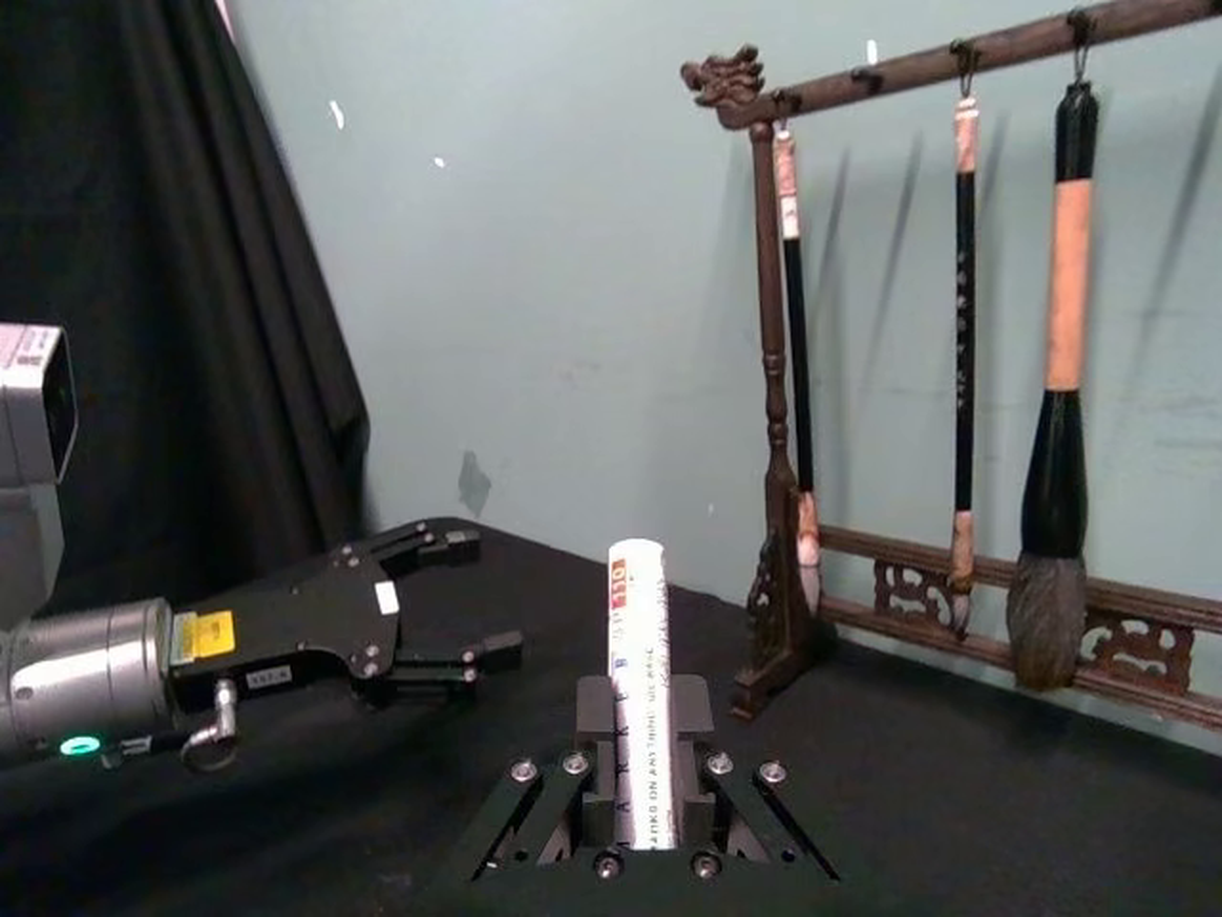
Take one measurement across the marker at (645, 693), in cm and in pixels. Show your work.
Real span: about 1.1 cm
Opposite edges: (614, 695), (670, 693)
Span in the image = sqrt((670 - 614)^2 + (695 - 693)^2) = 56 px
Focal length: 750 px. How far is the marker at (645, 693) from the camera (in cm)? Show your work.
Depth = focal length * real span / span in the image = 750 * 1.1 / 56 = 14.7 cm
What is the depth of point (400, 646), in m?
0.337
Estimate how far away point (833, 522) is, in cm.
49.8
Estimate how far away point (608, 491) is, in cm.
66.0
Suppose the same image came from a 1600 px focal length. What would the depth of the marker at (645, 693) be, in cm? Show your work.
Depth = focal length * real span / span in the image = 1600 * 1.1 / 56 = 31.4 cm
